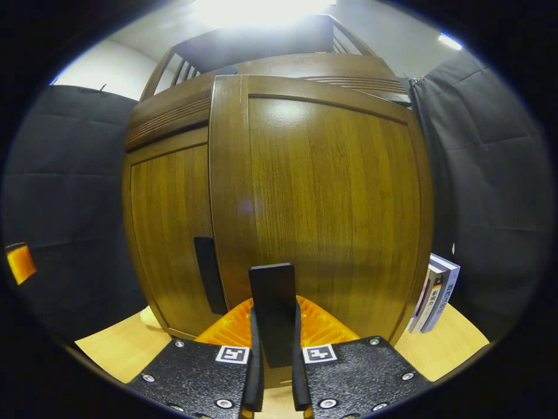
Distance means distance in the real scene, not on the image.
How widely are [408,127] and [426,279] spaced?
1.282ft

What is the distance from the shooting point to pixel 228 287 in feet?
0.468

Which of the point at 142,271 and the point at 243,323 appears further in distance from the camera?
the point at 142,271

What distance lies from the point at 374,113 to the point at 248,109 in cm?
13.0

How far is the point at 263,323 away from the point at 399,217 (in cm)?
17.7

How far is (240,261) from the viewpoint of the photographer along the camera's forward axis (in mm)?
145

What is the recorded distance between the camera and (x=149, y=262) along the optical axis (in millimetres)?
302

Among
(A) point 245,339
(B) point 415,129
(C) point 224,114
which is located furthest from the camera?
(B) point 415,129

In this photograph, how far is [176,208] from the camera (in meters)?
0.277

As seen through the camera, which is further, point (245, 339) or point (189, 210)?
point (189, 210)

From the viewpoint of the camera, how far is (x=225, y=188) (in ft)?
0.462

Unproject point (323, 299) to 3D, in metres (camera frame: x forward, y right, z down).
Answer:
(0.159, 0.044, 0.099)

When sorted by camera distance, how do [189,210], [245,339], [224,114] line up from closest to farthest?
[245,339] < [224,114] < [189,210]

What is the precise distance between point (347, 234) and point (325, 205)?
38mm

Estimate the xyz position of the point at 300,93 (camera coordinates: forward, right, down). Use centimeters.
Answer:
(14.3, 2.0, -12.2)

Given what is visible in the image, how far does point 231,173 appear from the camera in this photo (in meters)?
0.141

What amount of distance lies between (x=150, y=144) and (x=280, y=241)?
1.102 feet

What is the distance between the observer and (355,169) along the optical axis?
15.9 cm

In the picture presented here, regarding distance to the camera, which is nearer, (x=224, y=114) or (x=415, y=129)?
(x=224, y=114)

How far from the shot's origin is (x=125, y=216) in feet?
0.977

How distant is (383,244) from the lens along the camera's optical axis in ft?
0.561

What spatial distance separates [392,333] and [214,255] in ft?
1.045

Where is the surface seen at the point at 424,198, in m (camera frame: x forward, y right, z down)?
(0.179, 0.179, -0.017)
